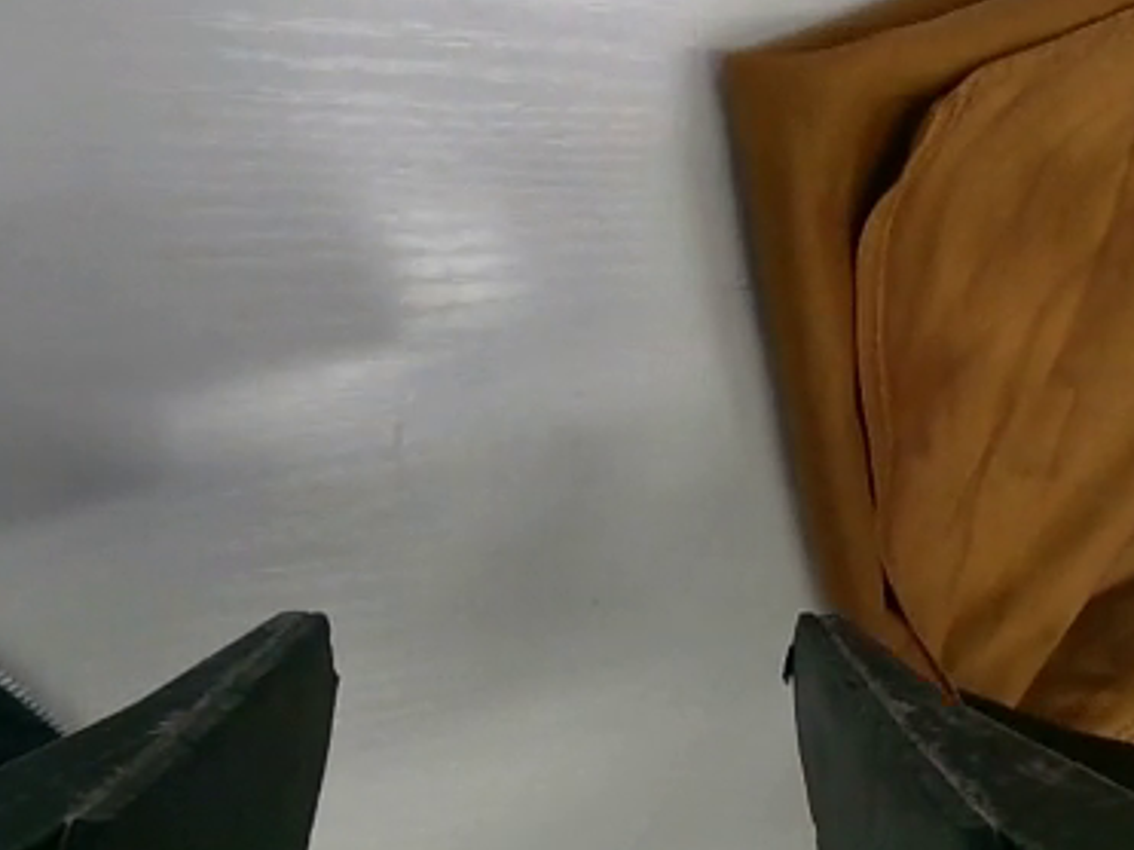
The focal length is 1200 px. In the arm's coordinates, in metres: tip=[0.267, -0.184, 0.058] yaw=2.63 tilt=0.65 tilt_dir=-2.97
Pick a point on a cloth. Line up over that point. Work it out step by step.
Cloth: pixel (1111, 209)
Where the gripper would land: (400, 471)
Offset right in the image: about 0.150 m
Offset up in the image: about 0.022 m
Image right, in the arm's axes = (cos(yaw), sin(yaw)) = (cos(2.63), sin(2.63)) = (-0.872, 0.490)
Image up, in the arm's axes = (-sin(yaw), cos(yaw)) = (-0.490, -0.872)
Move = offset right * image right + offset up * image up = 0.150 * (-0.872, 0.490) + 0.022 * (-0.490, -0.872) = (-0.142, 0.054) m
Goal = tip + move = (0.267, -0.184) + (-0.142, 0.054) = (0.125, -0.130) m
Distance to move = sqrt((-0.142)^2 + 0.054^2) = 0.152 m
Already lined up (within 0.02 m)? 0.152 >= 0.02, so no
